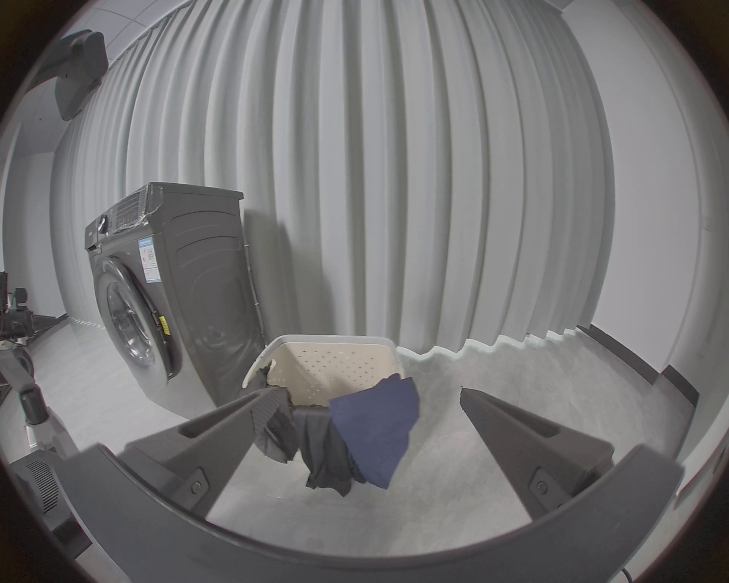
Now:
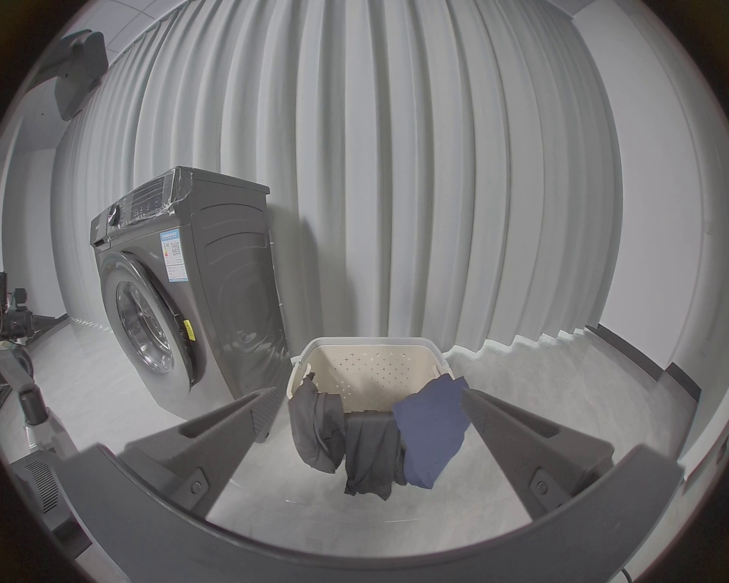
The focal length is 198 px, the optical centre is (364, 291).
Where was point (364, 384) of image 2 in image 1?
[331, 381]
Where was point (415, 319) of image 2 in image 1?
[392, 319]
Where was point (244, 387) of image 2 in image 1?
[217, 381]
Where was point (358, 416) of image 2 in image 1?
[302, 410]
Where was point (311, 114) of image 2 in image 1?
[285, 119]
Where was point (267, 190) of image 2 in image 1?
[240, 196]
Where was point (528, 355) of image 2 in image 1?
[512, 355]
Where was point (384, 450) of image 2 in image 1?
[332, 445]
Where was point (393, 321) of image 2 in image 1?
[370, 320]
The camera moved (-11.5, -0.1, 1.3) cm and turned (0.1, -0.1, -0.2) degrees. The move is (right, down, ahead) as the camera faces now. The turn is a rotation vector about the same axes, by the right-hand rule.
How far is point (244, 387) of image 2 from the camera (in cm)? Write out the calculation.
Match in image 1: (217, 381)
Lens distortion: too large to triangulate
Depth by eye ≈ 48.8 cm
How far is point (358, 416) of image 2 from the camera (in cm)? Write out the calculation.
Match in image 1: (302, 410)
Lens distortion: too large to triangulate
Depth by eye ≈ 35.9 cm
